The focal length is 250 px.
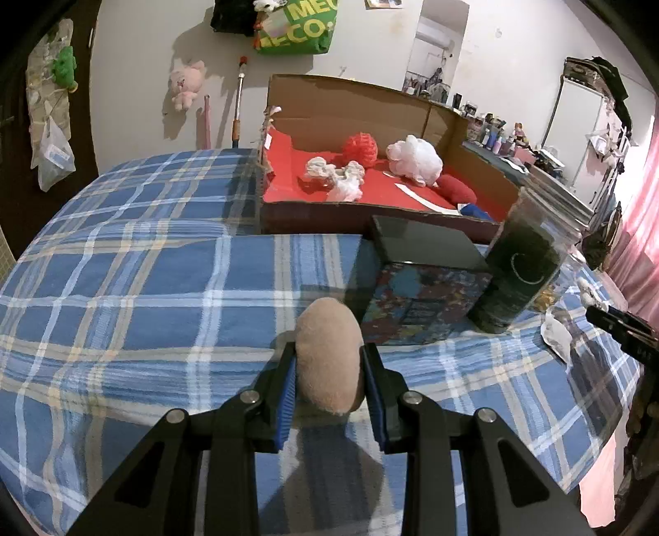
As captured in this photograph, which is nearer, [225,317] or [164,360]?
[164,360]

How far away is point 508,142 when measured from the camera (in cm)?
102.9

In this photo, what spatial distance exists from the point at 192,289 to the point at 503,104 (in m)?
1.92

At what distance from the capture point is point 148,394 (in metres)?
0.10

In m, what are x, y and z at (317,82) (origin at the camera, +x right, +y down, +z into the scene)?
(-0.020, -0.319, 0.300)

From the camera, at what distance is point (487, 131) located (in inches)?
41.44

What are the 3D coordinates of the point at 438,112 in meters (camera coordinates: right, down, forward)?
(0.203, -0.323, 0.357)

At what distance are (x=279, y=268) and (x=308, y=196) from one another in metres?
0.12

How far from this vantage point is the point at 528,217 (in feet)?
0.40

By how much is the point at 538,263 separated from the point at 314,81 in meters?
0.39

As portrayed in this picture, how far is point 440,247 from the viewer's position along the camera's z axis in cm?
12.1

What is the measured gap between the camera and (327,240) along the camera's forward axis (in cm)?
20.0

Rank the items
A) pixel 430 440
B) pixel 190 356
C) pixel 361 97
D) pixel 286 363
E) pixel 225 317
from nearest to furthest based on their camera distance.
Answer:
pixel 430 440 → pixel 286 363 → pixel 190 356 → pixel 225 317 → pixel 361 97

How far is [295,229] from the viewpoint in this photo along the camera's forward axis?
20.1 centimetres

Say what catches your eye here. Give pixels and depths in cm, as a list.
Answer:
- blue plaid blanket (144, 289): 14.7 cm
- dark tin box (420, 280): 11.3 cm
- red yarn ball (361, 149): 31.5 cm
- cardboard box (350, 103): 33.6 cm

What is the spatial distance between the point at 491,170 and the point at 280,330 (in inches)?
16.03

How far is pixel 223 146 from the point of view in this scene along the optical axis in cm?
109.1

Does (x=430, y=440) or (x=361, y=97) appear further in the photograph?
(x=361, y=97)
